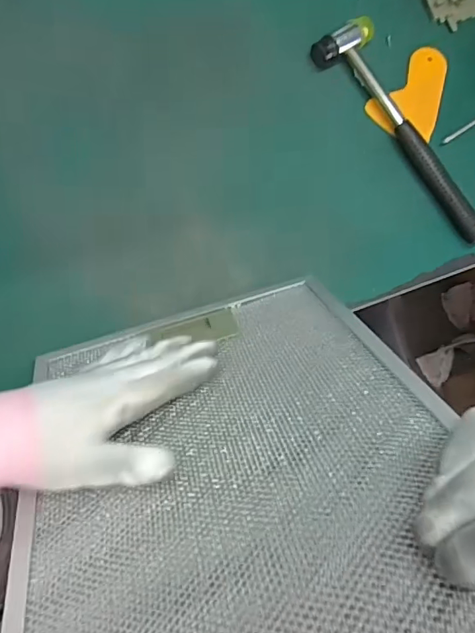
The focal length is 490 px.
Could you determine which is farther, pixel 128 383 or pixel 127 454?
pixel 128 383

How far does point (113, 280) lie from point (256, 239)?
13.9 centimetres

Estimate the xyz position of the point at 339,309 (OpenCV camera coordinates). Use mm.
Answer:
(81, -5, 393)

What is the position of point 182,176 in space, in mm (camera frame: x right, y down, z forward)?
(-51, -132, 460)

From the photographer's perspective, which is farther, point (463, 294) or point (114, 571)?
point (463, 294)

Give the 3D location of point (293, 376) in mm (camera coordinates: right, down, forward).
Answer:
(39, 42, 350)

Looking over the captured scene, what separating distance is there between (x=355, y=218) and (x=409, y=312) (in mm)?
866

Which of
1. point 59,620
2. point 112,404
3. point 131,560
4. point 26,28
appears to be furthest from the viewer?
point 26,28

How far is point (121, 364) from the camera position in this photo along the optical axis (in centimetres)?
36.1

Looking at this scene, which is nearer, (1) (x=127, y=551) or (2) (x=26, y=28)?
(1) (x=127, y=551)

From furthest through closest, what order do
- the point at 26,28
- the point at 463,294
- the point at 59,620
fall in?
the point at 463,294
the point at 26,28
the point at 59,620

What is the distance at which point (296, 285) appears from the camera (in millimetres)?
446

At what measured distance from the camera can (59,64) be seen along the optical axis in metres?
0.456

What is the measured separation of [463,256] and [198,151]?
0.272m

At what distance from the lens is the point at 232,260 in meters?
0.463

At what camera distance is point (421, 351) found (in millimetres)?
1274

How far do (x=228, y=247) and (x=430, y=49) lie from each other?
0.285 m

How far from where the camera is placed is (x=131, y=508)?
295 millimetres

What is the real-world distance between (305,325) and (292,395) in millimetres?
72

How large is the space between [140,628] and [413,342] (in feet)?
3.757

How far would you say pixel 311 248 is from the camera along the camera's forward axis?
46.7 centimetres

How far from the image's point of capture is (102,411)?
0.308 meters

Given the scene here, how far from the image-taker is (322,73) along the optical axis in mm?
476
